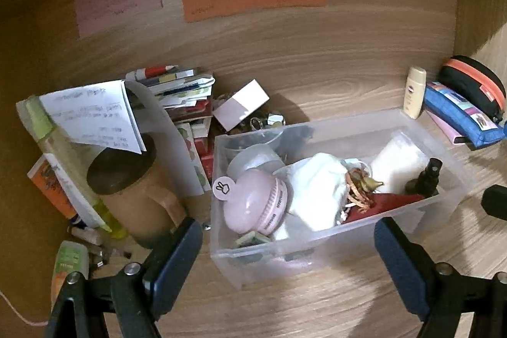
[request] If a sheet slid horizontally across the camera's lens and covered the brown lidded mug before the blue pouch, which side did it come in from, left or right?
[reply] Left
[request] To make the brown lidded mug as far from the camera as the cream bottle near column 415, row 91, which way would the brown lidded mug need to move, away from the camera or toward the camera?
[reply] Away from the camera
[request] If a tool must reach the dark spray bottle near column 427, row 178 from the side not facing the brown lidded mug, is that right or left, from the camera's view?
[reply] Right
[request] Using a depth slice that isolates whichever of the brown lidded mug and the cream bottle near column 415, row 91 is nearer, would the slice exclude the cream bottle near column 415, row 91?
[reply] Yes
